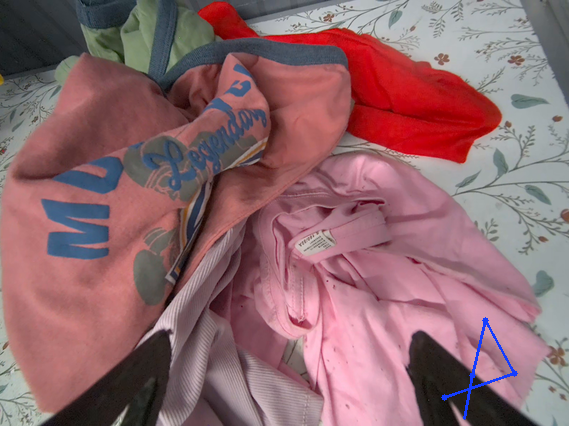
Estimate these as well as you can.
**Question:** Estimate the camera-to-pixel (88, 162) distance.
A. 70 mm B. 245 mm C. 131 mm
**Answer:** C

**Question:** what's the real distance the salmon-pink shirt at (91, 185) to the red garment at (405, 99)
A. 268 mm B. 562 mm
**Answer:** A

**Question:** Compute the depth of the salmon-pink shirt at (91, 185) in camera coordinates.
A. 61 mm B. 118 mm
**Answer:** B

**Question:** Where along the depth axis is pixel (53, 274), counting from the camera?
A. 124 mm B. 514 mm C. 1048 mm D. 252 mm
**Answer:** A

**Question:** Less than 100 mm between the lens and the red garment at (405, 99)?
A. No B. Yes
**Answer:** A

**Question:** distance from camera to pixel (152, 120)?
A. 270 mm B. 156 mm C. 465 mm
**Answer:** B

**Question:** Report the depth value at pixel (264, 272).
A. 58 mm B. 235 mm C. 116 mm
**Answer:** B

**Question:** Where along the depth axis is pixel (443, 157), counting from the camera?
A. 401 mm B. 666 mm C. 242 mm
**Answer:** C

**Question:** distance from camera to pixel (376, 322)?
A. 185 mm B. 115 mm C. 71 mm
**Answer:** A

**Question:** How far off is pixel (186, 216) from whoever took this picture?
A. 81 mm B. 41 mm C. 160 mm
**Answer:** C

